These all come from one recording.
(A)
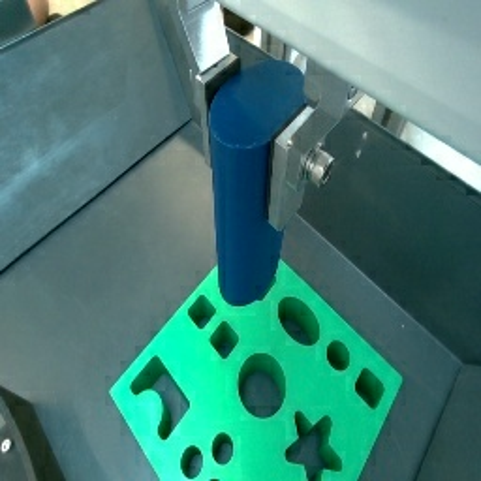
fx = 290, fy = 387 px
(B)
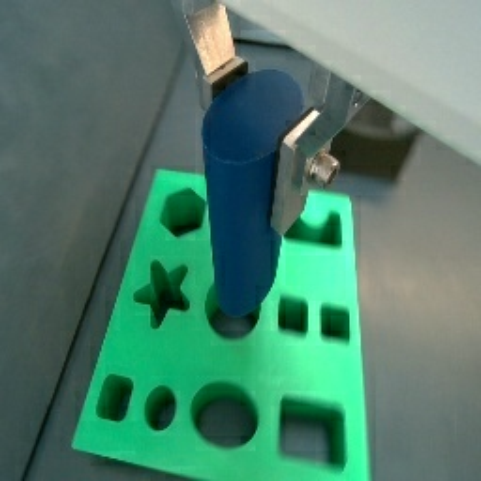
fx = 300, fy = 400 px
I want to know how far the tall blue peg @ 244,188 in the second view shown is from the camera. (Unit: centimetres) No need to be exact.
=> 12 centimetres
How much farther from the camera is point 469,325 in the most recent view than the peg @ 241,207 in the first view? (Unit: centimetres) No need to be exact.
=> 20 centimetres
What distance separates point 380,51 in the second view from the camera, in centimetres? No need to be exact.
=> 6 centimetres
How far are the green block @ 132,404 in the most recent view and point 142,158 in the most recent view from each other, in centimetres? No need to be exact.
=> 28 centimetres
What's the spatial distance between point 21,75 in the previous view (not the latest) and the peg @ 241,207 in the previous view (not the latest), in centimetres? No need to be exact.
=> 44 centimetres
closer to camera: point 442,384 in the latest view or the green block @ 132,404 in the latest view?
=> the green block @ 132,404 in the latest view
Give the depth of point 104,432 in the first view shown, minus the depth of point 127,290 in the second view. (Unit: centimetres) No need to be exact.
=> 6 centimetres
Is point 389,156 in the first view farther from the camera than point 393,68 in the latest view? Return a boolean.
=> true
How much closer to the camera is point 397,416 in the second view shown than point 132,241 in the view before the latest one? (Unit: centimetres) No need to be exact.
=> 18 centimetres
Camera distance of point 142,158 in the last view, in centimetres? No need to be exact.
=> 44 centimetres
